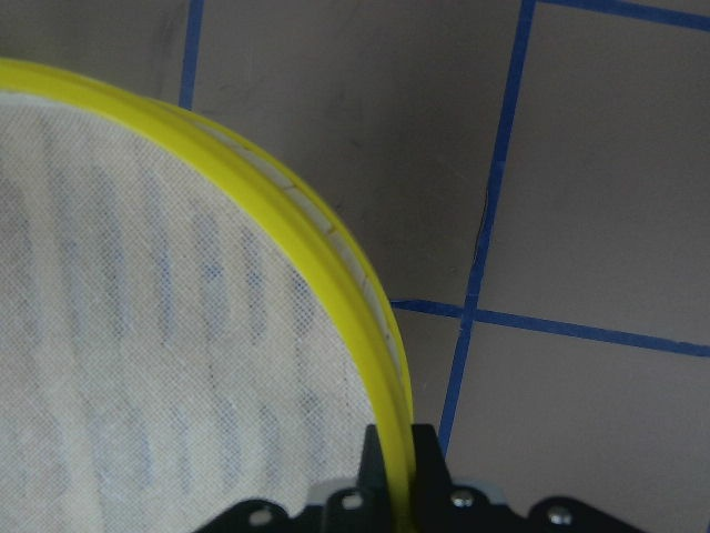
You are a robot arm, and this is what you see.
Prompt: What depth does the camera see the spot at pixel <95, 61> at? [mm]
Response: About 378 mm.

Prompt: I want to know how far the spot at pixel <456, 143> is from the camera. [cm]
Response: About 38 cm.

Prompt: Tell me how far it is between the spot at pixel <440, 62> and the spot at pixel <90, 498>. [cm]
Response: About 34 cm.

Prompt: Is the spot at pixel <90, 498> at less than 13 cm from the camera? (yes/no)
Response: No.

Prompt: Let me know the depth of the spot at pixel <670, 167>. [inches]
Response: About 15 in.

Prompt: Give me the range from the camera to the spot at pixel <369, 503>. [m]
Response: About 0.11 m.

